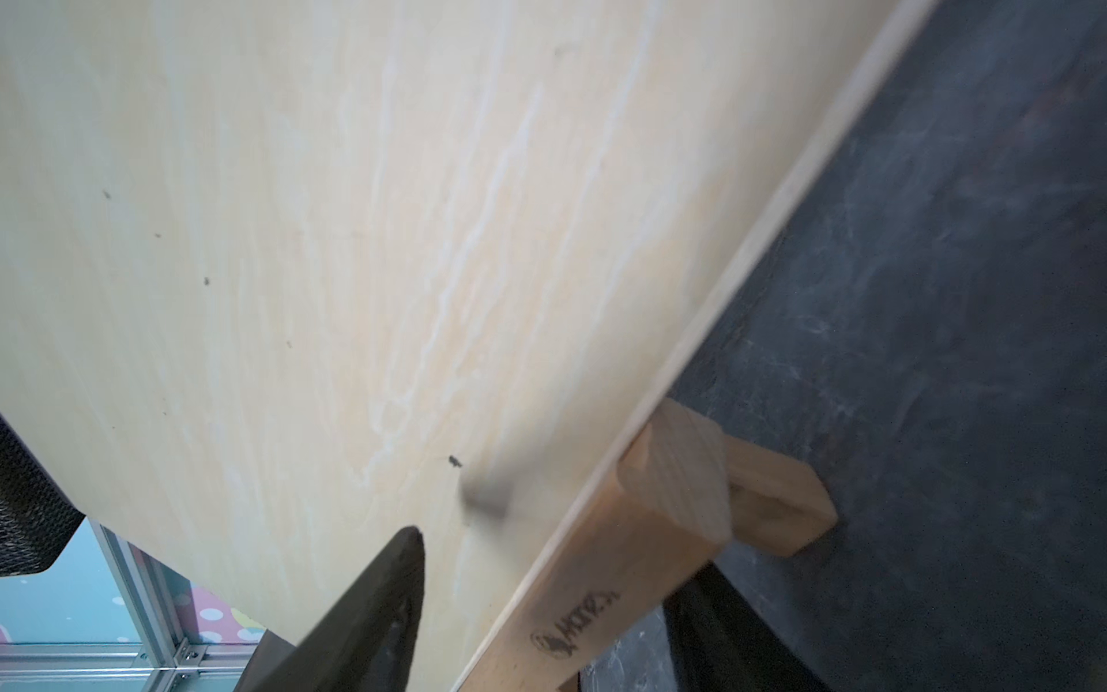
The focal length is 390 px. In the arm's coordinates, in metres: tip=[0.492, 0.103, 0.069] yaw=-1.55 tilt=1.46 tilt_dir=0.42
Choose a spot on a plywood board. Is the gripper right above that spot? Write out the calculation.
Plywood board: at (359, 239)
Spot straight below the gripper: (546, 556)
Error right in the image ≈ 0.051 m (measured parallel to the ground, though from here the point appears left of the landing spot)
Error up in the image ≈ 0.034 m
Image right, in the arm's axes = (cos(yaw), sin(yaw)) = (cos(-1.55), sin(-1.55)) = (0.021, -1.000)
Image up, in the arm's axes = (-sin(yaw), cos(yaw)) = (1.000, 0.021)
Move = error right × image right + error up × image up = 0.051 × (0.021, -1.000) + 0.034 × (1.000, 0.021) = (0.035, -0.050) m
Target = tip + move = (0.492, 0.103) + (0.035, -0.050) = (0.527, 0.053) m
Distance to move = √(0.035² + (-0.050)²) = 0.061 m
Lined up (within 0.02 m)? 0.061 ≥ 0.02, so no
